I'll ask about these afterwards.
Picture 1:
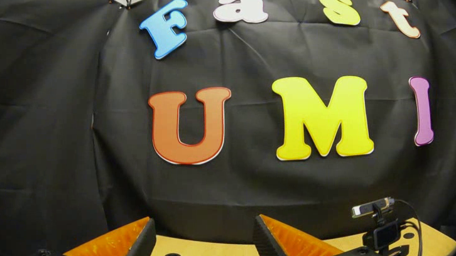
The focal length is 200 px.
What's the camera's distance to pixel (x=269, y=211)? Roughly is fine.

59 cm

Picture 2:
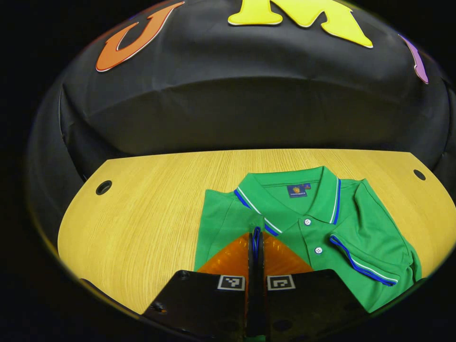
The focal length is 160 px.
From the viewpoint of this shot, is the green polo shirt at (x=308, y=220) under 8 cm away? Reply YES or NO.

NO

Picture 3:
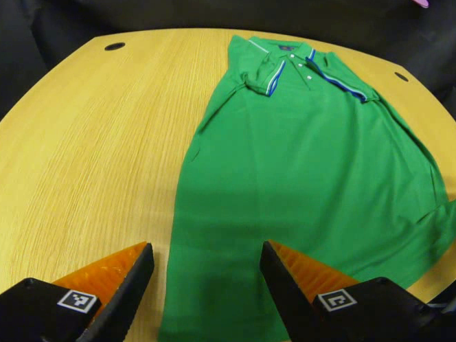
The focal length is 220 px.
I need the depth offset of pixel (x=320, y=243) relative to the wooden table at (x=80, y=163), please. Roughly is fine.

-3 cm

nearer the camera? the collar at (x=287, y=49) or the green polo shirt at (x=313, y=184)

the green polo shirt

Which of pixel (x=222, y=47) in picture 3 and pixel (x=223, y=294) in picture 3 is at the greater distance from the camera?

pixel (x=222, y=47) in picture 3

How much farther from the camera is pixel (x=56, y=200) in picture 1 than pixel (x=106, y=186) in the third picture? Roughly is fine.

28 cm

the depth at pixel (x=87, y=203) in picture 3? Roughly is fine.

18 cm

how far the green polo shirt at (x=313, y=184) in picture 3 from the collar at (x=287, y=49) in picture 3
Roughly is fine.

39 cm

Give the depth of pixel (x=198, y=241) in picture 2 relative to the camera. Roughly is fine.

16 cm

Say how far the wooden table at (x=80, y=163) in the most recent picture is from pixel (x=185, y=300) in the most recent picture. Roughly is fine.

19 cm

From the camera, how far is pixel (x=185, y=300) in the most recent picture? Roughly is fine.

14 cm

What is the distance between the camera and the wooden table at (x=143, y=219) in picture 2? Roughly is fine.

20 cm

